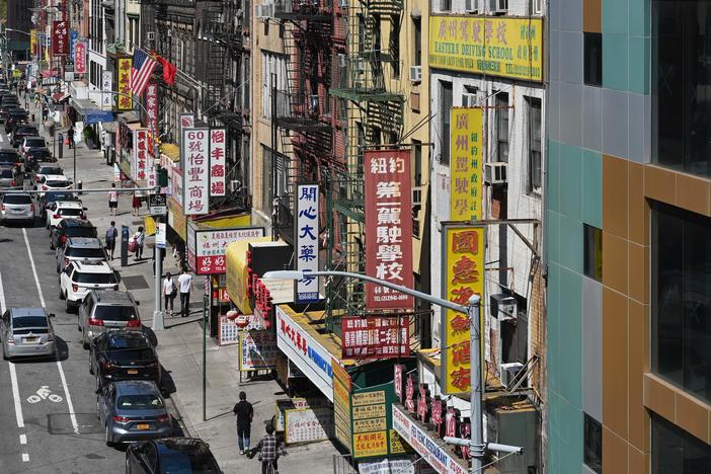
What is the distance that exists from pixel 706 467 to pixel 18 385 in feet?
90.3

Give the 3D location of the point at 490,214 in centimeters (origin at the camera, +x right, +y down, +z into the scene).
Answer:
(292, -49, 3034)

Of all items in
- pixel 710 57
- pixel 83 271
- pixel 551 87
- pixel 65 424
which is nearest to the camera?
pixel 710 57

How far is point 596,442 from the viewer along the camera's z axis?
25.9 m

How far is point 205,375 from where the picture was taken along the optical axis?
135 feet

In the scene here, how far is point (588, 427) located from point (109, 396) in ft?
56.0

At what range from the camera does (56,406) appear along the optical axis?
41875mm

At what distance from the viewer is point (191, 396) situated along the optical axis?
43.9 m

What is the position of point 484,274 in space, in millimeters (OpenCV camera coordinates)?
(2608, 767, 28359)

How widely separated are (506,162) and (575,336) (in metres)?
4.90

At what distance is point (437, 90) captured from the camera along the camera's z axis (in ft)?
110

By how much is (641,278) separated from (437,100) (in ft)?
35.8

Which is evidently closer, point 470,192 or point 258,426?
point 470,192

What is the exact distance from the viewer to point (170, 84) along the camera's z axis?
72.6 metres

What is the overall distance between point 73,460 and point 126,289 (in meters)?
24.1

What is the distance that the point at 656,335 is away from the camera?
77.3ft

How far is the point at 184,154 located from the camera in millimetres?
52875

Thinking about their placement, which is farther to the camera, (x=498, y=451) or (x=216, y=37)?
(x=216, y=37)

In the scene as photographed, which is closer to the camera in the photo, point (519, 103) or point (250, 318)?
point (519, 103)

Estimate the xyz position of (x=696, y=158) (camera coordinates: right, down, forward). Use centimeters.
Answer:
(549, -126, 2261)

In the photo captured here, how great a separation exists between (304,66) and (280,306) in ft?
36.8

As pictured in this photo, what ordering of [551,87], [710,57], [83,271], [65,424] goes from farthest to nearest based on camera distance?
[83,271]
[65,424]
[551,87]
[710,57]

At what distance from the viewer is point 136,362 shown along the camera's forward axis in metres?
43.5
